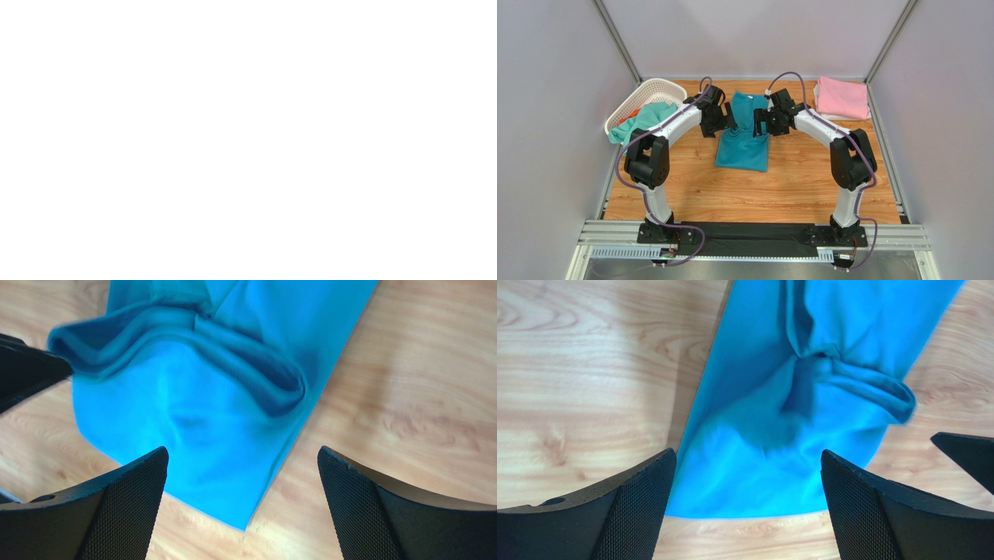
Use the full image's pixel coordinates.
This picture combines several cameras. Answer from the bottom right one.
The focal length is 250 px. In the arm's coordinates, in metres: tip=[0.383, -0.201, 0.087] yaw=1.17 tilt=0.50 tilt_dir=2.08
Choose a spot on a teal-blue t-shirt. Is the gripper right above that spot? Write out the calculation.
Teal-blue t-shirt: at (771, 432)
Spot straight below the gripper: (720, 405)
Gap right in the image ≈ 0.041 m
Gap up in the image ≈ -0.024 m
Image right, in the arm's axes = (cos(yaw), sin(yaw)) = (cos(1.17), sin(1.17)) = (0.390, 0.921)
Image up, in the arm's axes = (-sin(yaw), cos(yaw)) = (-0.921, 0.390)
Move = gap right × image right + gap up × image up = 0.041 × (0.390, 0.921) + (-0.024) × (-0.921, 0.390) = (0.038, 0.028) m
New position = tip + move = (0.383, -0.201) + (0.038, 0.028) = (0.421, -0.173) m
Distance to move = √(0.038² + 0.028²) = 0.047 m
Lined up (within 0.02 m)? 0.047 ≥ 0.02, so no
